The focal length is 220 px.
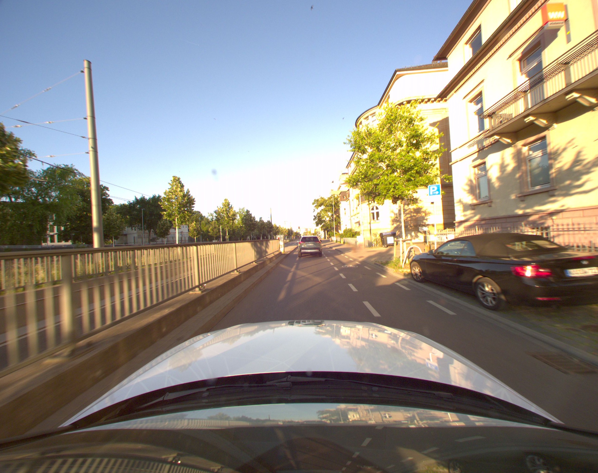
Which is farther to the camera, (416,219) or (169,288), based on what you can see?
(416,219)

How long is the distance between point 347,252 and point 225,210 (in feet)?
49.0

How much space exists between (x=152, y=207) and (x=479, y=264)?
73.6 metres

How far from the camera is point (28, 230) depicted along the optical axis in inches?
1669

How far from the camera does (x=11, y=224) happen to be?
56.3 feet

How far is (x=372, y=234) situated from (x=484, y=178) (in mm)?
15712

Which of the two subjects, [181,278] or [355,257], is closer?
[181,278]

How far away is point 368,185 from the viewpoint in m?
9.78

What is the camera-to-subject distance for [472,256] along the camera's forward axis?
4872 mm

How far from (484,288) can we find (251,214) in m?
34.5

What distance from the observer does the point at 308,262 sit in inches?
558

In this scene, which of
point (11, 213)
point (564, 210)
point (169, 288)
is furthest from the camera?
point (11, 213)

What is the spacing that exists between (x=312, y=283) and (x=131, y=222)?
229 ft

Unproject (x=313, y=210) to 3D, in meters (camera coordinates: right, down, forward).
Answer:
(3.00, -7.20, 64.83)

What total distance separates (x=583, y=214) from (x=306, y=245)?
12.6 meters

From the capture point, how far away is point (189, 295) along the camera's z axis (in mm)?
4410

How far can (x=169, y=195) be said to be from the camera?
1592 cm

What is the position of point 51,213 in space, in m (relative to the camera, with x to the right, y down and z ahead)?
(-47.24, -4.09, 41.97)

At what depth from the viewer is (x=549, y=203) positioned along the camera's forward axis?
8588mm

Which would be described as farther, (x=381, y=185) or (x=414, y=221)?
(x=414, y=221)

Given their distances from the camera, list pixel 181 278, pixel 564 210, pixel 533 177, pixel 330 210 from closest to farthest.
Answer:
pixel 181 278, pixel 564 210, pixel 533 177, pixel 330 210

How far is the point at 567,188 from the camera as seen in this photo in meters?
7.97

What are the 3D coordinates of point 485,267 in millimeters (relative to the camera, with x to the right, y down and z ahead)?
(3560, 620, 4372)
